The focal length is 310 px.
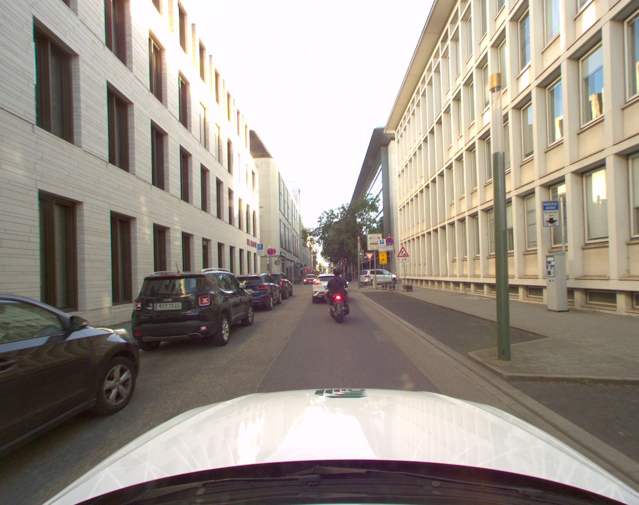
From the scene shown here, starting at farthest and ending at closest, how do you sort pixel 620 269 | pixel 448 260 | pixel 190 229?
pixel 448 260 → pixel 190 229 → pixel 620 269

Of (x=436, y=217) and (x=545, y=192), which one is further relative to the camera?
(x=436, y=217)

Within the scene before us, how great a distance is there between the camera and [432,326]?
26.4ft

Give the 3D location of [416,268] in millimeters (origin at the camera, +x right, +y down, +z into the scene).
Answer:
(7722, 1290, 24138)

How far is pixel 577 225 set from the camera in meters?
8.47

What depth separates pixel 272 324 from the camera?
924 centimetres

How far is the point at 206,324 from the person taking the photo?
638 centimetres

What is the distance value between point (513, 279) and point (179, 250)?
14.2 m

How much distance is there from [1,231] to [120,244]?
4534 mm

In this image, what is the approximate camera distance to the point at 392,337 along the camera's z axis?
23.2 ft

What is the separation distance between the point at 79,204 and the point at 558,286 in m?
13.6

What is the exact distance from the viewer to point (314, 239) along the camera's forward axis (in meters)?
51.9

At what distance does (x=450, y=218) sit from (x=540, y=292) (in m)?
7.70

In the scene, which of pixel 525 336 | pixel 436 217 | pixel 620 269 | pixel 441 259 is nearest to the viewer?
pixel 525 336

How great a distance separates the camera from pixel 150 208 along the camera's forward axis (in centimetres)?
1252

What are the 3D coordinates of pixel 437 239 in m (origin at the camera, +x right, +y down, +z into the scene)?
(7.86, -0.84, 20.13)

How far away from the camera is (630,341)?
498 centimetres

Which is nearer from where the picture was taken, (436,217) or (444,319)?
(444,319)

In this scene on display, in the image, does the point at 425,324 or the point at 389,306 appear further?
the point at 389,306

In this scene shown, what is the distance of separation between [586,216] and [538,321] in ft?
11.6

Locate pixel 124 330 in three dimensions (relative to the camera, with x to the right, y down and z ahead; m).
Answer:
(-2.49, 1.00, 4.09)

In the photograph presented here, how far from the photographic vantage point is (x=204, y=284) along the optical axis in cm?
657

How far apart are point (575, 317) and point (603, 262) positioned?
1.76 metres
